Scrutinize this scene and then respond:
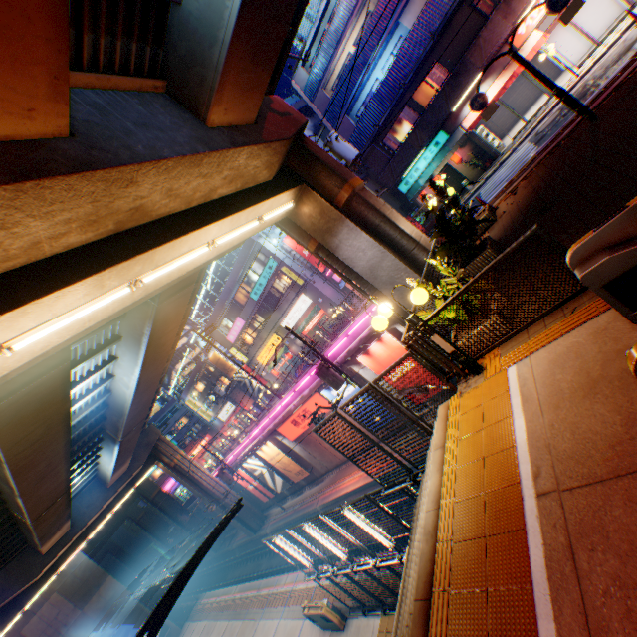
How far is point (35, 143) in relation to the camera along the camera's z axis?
4543 mm

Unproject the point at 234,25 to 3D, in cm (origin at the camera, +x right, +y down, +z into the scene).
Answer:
(-167, -583, 633)

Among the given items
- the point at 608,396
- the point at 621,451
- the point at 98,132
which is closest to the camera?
the point at 621,451

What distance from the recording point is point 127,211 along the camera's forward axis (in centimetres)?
598

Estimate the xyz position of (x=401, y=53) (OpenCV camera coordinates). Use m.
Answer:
(5.05, -16.11, 19.34)

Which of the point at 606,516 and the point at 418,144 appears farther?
the point at 418,144

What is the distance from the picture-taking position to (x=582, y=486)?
288 cm

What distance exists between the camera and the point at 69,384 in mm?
10227

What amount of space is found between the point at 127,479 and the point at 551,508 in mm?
34733

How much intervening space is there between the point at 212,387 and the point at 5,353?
4983cm

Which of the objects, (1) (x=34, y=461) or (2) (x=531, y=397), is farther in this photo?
(1) (x=34, y=461)

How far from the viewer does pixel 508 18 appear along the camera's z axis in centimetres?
1631

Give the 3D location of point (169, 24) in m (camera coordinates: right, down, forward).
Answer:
(-3.16, -6.25, 6.77)

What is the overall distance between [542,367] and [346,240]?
9140 mm

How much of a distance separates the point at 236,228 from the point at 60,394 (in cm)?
779

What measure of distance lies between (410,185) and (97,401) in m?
23.8

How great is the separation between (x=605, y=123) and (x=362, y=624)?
18.5 metres

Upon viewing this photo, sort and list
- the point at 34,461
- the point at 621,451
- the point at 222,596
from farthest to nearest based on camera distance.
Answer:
1. the point at 222,596
2. the point at 34,461
3. the point at 621,451

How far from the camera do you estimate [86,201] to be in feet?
16.6

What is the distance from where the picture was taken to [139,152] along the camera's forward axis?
5637 millimetres

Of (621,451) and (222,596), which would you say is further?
(222,596)

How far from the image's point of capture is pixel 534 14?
652 inches

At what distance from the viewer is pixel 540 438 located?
3584 millimetres
